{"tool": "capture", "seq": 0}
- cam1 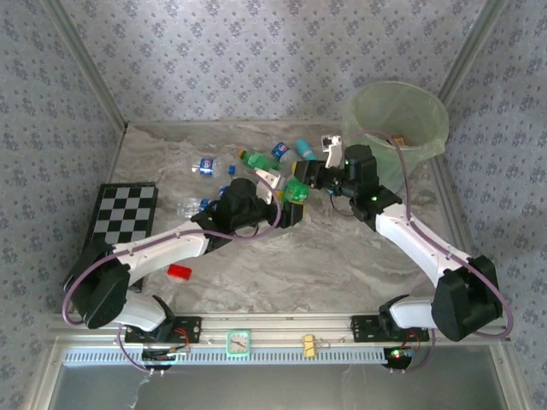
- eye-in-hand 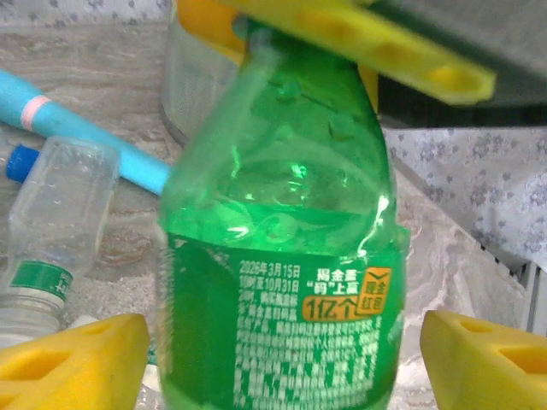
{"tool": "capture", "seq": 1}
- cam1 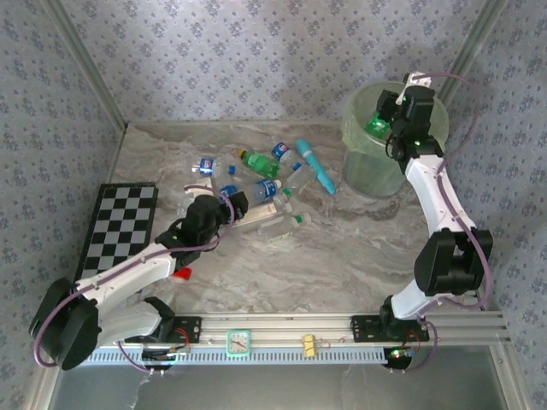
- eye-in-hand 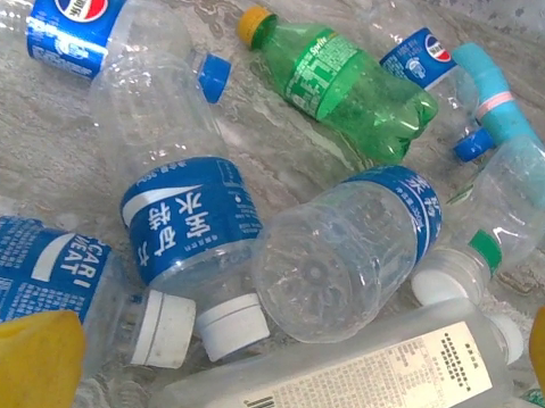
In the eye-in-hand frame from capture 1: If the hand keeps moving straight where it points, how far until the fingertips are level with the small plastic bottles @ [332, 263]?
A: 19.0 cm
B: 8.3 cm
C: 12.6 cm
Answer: B
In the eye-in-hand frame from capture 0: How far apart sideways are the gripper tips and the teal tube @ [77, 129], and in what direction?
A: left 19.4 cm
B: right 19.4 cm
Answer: A
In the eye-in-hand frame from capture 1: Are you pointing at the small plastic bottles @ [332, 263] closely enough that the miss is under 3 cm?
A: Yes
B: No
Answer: B
